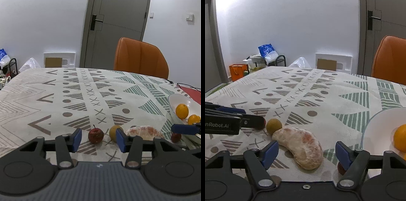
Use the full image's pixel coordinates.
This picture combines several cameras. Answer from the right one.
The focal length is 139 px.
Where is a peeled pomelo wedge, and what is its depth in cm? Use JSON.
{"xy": [300, 146], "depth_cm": 18.8}
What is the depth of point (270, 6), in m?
1.529
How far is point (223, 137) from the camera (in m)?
0.223
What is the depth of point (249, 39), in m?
1.970
